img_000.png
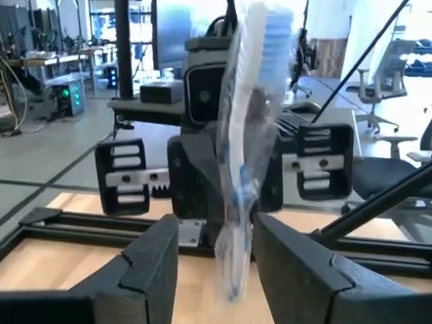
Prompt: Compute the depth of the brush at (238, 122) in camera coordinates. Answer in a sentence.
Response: It's about 4.9 inches away.

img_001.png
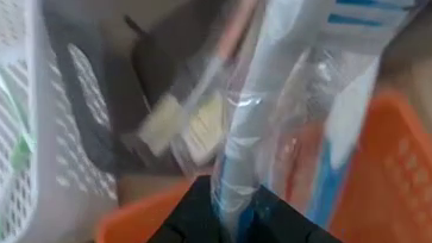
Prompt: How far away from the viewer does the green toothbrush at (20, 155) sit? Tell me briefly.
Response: Around 10.8 inches.

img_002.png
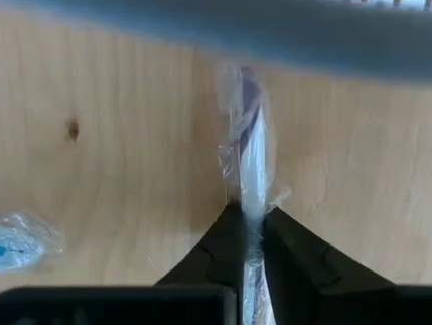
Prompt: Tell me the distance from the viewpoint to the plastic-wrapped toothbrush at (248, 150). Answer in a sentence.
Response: Its depth is about 3.9 inches.

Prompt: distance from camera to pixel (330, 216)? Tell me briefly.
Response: Close to 4.4 inches.

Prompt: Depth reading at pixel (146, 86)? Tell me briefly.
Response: Somewhere near 3.5 inches.

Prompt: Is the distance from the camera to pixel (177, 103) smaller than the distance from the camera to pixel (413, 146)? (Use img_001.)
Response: Nope

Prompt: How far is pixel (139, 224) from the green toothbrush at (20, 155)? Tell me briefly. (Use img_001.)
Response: 5.5 inches

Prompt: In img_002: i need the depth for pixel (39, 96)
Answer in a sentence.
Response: The depth is 3.4 inches.

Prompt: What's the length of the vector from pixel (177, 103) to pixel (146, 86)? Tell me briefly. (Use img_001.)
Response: Roughly 3.0 inches in a straight line.

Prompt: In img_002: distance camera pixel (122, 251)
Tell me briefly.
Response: Estimated at 4.0 inches.

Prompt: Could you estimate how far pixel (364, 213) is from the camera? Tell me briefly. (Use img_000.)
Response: Around 19.6 inches.

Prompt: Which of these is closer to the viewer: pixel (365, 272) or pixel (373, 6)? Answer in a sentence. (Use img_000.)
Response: Pixel (365, 272) is the nearer one.

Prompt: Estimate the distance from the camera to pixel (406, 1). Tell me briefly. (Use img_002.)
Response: Maybe 3.5 inches.

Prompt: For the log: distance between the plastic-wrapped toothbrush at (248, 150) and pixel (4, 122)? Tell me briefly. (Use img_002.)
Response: Somewhere around 2.7 inches.

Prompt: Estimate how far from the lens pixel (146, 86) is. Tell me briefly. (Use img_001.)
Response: About 10.4 inches.

